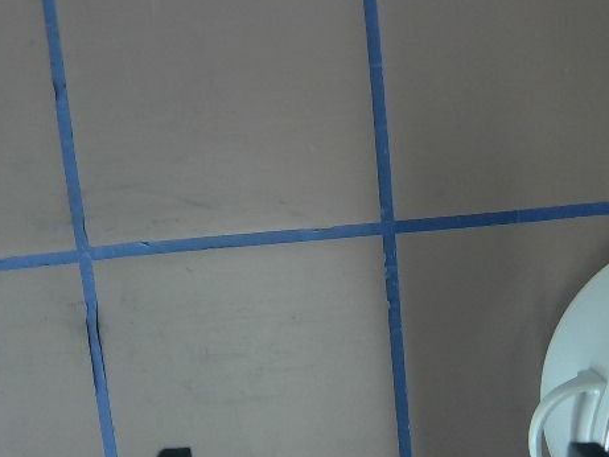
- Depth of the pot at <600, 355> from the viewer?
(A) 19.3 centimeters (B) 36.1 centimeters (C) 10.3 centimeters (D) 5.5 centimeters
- (B)
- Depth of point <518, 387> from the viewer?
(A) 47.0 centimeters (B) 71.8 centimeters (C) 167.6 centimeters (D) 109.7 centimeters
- (A)
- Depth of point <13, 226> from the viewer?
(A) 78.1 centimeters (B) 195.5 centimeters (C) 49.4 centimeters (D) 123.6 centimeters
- (C)
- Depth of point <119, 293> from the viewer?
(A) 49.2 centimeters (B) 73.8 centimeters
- (A)
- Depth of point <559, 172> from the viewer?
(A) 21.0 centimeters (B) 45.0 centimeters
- (B)
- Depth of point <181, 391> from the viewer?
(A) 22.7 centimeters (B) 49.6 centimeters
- (B)
